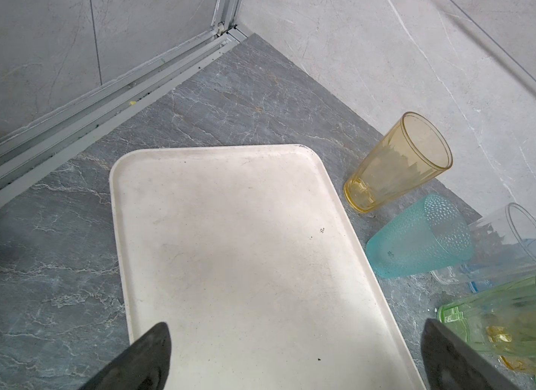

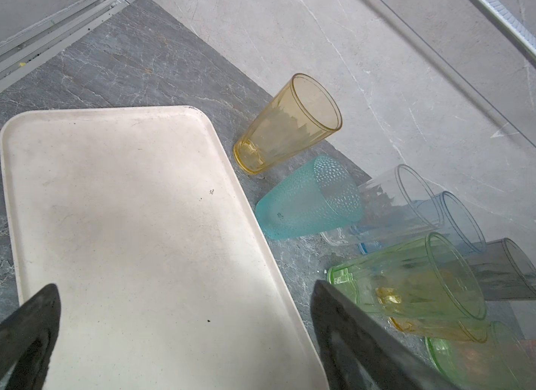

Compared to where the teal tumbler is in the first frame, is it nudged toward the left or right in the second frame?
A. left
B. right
A
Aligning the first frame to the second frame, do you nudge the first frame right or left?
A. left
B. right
A
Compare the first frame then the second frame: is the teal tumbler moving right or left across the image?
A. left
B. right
A
